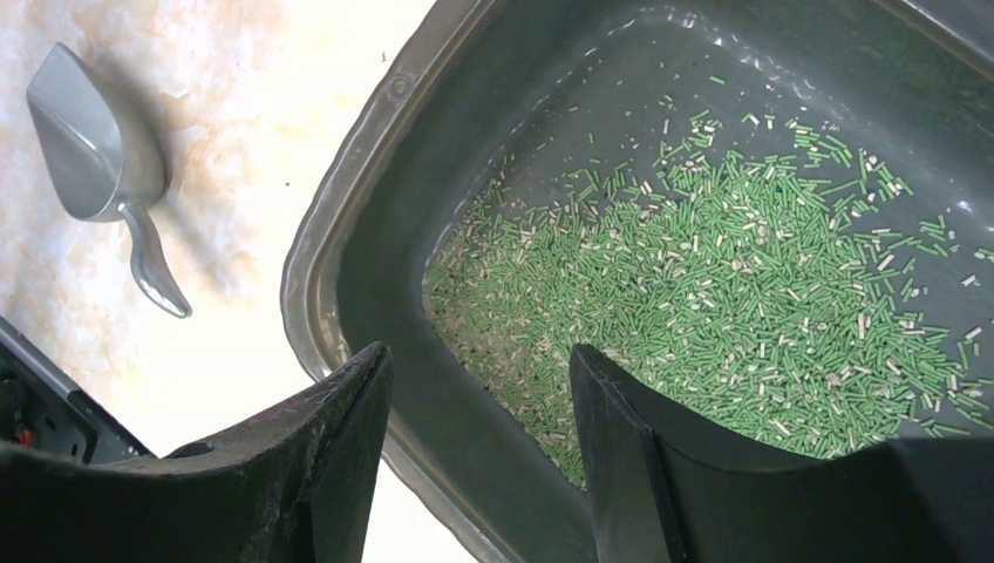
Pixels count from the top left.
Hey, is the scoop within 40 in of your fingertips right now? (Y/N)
Y
